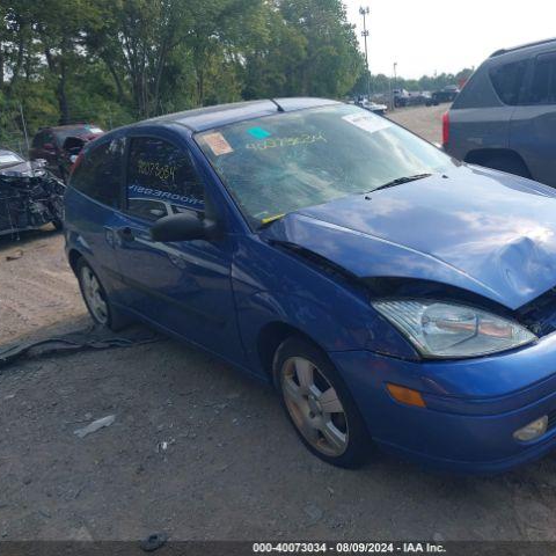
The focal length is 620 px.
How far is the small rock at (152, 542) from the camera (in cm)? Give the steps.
Edge pixels: (141, 548), (167, 535)
Actual size ≈ 12.2 cm
Size in the image = √((167 - 141)² + (548 - 535)²) = 29 px
Distance from the camera = focal length × actual size / size in the image = 620 × 12.2 / 29 = 260.8 cm
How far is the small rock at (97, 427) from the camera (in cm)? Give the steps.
Edge pixels: (74, 434), (116, 416)
Actual size ≈ 26.6 cm
Size in the image = √((116 - 74)² + (434 - 416)²) = 46 px
Distance from the camera = focal length × actual size / size in the image = 620 × 26.6 / 46 = 358.5 cm
